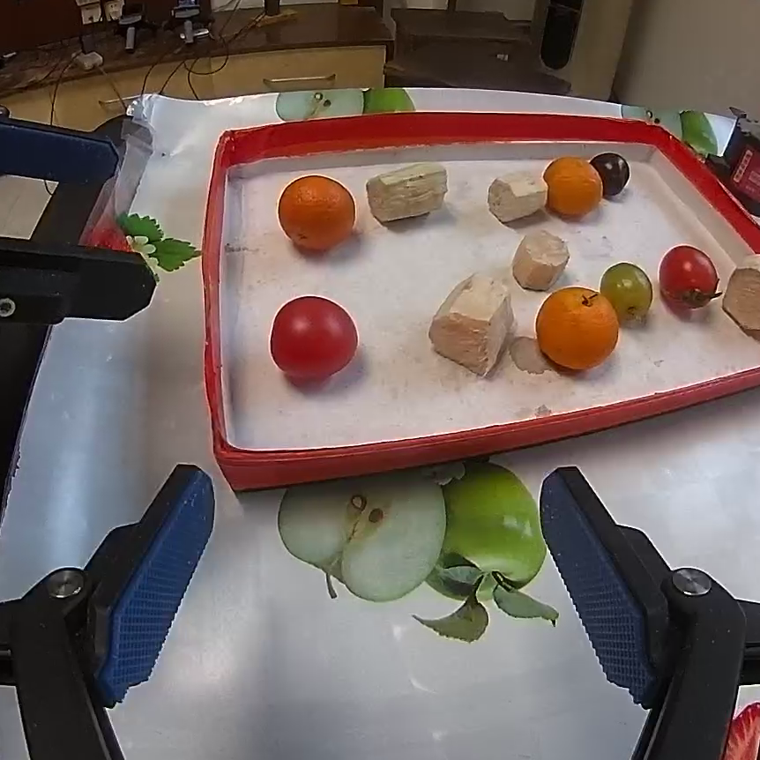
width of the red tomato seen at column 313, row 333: 0.032 metres
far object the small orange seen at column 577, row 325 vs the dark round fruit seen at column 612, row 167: the dark round fruit
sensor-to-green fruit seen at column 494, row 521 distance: 0.179 metres
